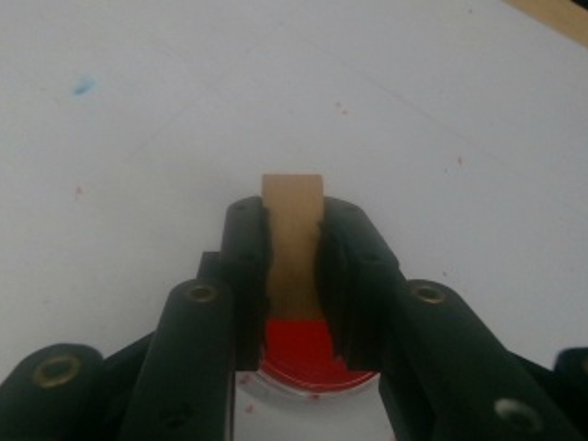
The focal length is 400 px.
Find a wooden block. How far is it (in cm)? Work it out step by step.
Position in the image: (293, 192)
Edge pixels: (293, 175), (293, 318)
Apparent size = 318 - 175 = 143 px
Physical size: about 3.6 cm
Depth = focal length * physical size / apparent size = 400 * 3.6 / 143 = 10.1 cm
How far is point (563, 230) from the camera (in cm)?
21.9
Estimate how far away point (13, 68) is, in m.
0.200
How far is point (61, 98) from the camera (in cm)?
19.8
